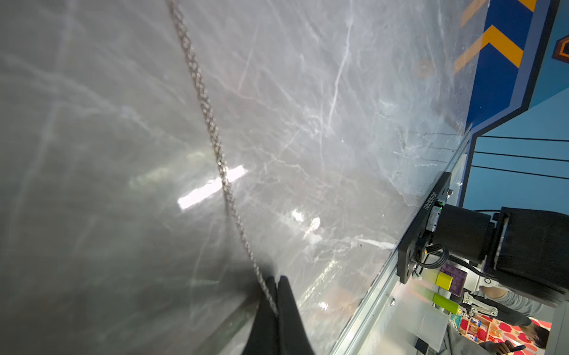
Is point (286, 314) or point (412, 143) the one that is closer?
point (286, 314)

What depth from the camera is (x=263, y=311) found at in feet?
0.23

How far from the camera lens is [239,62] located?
0.214ft

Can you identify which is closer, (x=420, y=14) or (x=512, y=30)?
(x=420, y=14)

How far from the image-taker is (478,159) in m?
0.47

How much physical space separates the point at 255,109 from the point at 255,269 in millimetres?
63

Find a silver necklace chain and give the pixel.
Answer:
[212,135]

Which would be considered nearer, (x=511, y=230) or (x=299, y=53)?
(x=299, y=53)

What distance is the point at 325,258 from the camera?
0.13m

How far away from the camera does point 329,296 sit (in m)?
0.14

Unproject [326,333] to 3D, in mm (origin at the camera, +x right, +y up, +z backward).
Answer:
(37, -113, -150)

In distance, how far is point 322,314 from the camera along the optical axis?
0.14 meters

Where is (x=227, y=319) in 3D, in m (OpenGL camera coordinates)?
(-0.021, -0.056, -0.083)

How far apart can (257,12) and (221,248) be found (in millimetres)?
78

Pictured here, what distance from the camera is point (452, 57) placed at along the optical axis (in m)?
0.23

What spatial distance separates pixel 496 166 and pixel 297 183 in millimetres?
609

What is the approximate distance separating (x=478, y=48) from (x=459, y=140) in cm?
14.5

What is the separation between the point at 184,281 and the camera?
0.07 m
